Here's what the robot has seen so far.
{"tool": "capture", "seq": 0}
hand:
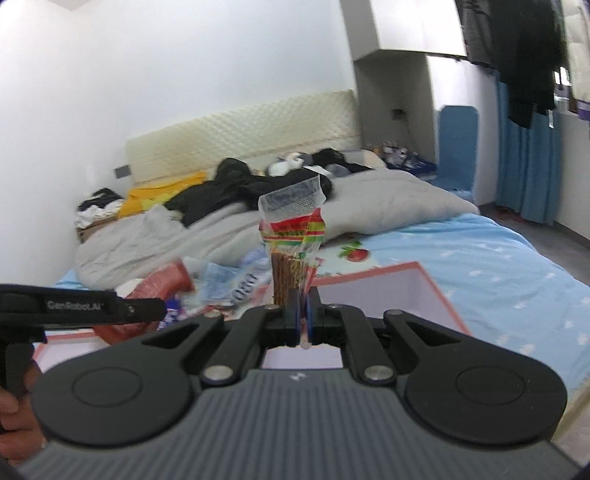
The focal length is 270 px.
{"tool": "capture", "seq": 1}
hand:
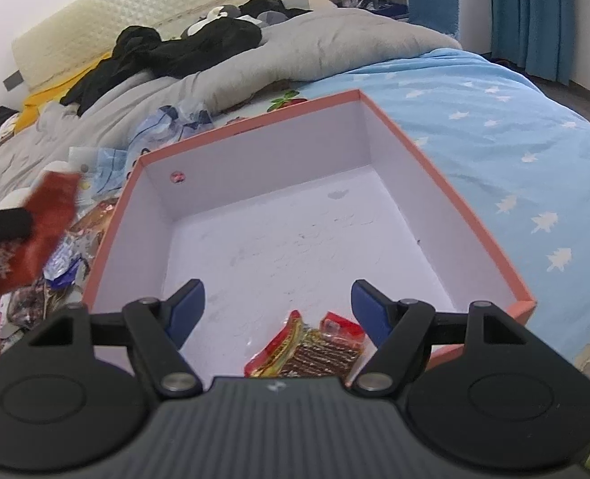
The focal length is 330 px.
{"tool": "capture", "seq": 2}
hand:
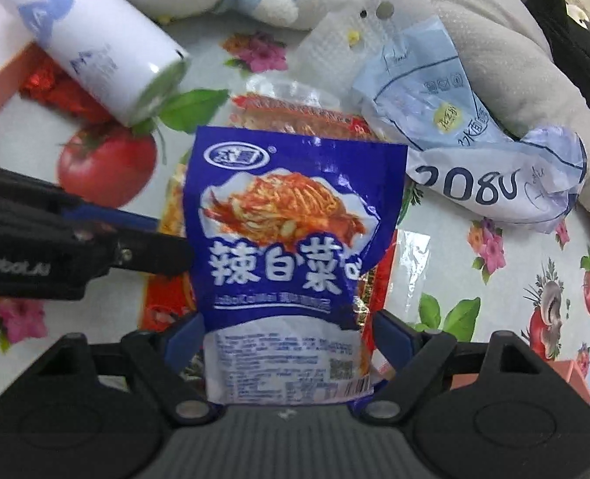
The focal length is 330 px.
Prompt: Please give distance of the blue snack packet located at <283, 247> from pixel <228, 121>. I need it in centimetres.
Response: 11 cm

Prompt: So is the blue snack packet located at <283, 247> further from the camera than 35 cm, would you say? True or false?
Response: False

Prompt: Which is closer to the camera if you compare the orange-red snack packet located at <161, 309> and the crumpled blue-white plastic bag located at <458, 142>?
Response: The orange-red snack packet

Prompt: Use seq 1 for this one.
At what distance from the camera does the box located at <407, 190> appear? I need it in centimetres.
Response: 32 cm

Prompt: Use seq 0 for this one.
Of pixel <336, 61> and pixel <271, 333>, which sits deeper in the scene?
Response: Pixel <336, 61>

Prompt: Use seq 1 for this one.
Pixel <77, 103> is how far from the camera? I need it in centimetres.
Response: 93 cm

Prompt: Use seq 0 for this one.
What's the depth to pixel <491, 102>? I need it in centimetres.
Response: 161 cm

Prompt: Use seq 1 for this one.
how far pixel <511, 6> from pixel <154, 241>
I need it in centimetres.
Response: 232 cm

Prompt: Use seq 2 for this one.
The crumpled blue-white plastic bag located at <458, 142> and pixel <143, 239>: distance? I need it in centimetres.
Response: 23 cm

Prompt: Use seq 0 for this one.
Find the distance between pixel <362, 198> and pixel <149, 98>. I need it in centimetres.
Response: 186 cm

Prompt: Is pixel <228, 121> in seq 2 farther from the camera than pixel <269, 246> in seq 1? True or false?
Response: False

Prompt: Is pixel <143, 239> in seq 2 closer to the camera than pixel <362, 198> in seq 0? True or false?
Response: True

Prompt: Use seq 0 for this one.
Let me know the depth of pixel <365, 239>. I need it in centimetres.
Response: 81 cm

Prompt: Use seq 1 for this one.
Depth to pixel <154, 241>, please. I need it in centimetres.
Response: 39 cm

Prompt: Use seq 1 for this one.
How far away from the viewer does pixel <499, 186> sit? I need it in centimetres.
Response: 36 cm

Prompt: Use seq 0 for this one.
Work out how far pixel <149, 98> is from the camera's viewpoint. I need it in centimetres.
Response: 174 cm

